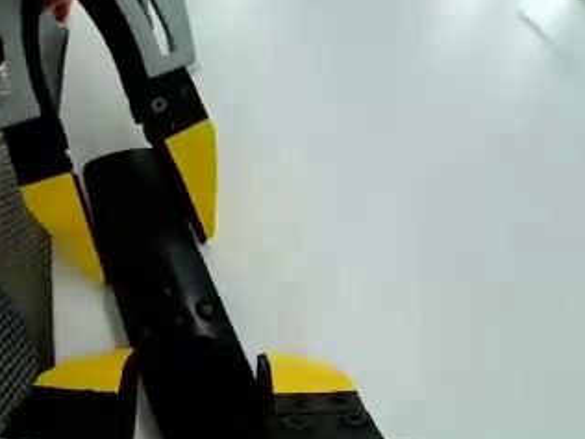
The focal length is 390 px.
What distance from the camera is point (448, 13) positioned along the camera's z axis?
0.37 m

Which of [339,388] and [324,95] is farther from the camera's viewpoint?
[324,95]

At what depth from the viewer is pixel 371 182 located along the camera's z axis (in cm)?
20.8

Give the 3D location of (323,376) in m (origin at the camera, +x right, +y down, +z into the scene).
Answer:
(0.010, 0.042, 0.099)

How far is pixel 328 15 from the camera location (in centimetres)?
30.5

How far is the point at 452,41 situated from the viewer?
12.96 inches

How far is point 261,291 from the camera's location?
163 millimetres

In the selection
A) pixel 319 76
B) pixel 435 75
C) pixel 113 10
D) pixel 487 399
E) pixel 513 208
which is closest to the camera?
pixel 113 10

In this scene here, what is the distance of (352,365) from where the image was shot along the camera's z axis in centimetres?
15.4

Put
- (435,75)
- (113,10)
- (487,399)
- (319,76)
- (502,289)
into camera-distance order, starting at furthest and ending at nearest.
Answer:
(435,75) → (319,76) → (502,289) → (487,399) → (113,10)

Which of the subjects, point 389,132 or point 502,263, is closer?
point 502,263

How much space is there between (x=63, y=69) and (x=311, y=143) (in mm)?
167

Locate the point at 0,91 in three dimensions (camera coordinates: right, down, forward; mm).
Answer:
(-100, -43, 103)

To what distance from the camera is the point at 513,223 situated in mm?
217

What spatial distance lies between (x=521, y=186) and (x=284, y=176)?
169 mm

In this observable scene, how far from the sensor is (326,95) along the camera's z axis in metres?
0.24

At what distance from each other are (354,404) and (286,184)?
0.13 meters

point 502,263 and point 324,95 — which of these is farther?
point 324,95

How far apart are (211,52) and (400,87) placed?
0.14 m

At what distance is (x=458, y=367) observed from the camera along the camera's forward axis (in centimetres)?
16.2

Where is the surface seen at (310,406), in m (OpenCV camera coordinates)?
(0.006, 0.044, 0.085)

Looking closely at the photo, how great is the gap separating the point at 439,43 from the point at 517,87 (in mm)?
87
